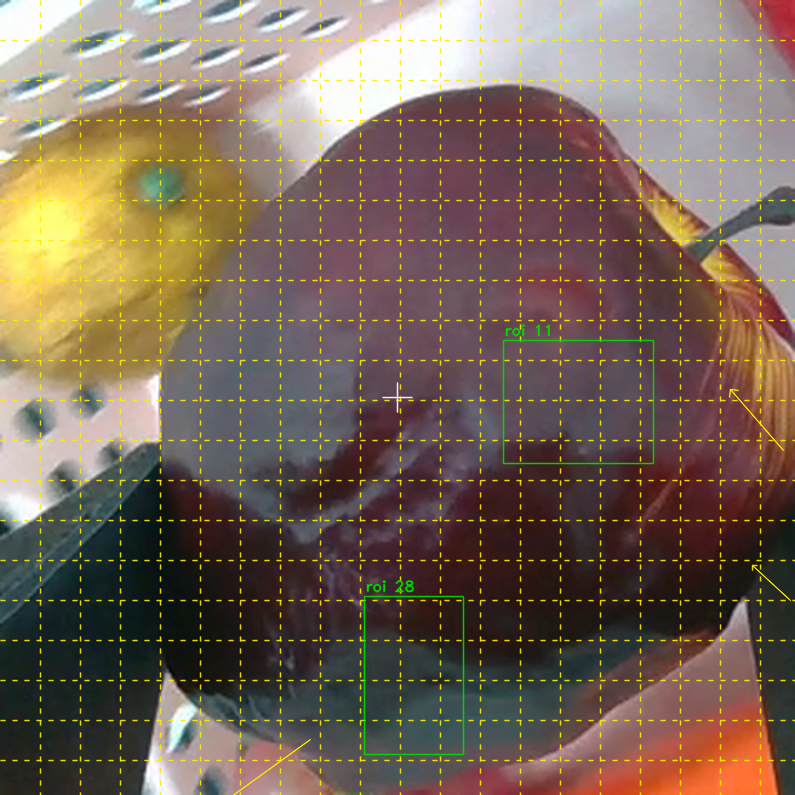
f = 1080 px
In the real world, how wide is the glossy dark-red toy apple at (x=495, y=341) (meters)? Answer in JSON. {"answer_m": 0.080}
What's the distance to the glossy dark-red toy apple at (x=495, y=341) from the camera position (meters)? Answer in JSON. {"answer_m": 0.103}
